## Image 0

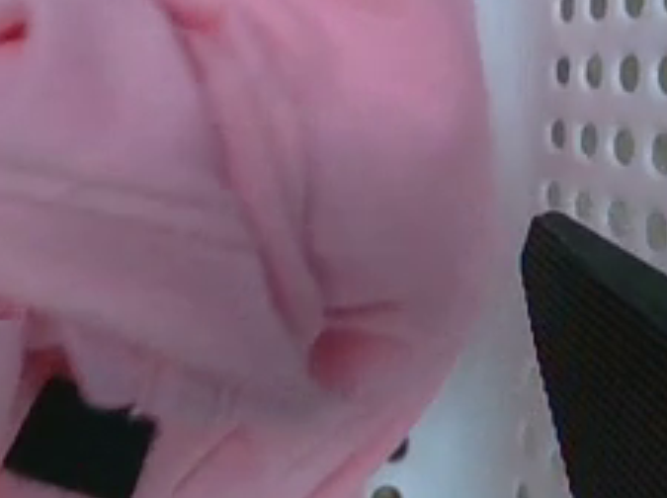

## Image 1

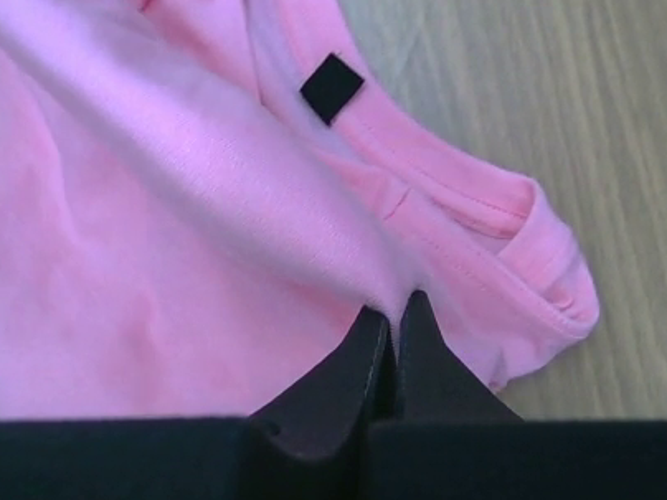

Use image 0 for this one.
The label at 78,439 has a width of 20 millimeters.
